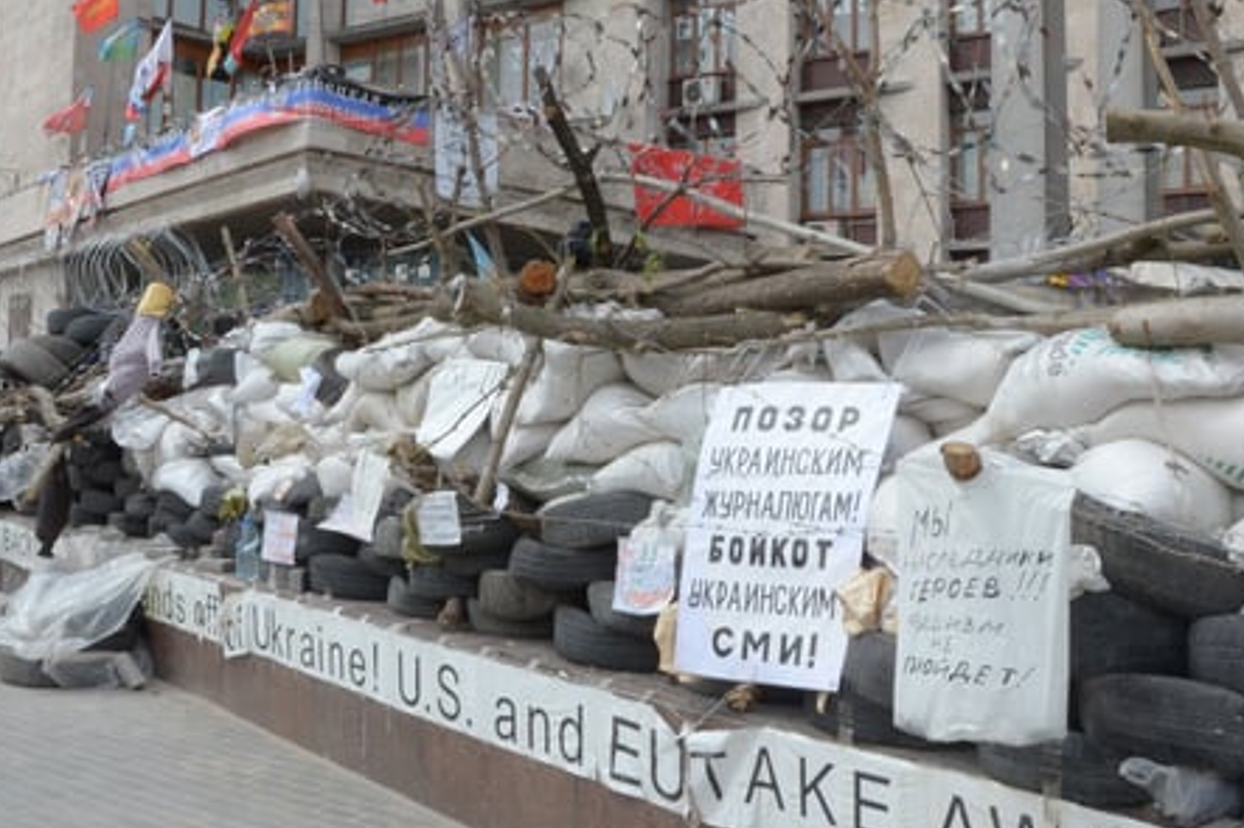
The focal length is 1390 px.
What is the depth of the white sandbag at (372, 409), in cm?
698.8
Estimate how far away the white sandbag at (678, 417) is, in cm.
494.5
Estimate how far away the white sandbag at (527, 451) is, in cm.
560.5
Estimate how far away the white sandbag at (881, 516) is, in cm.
385.5
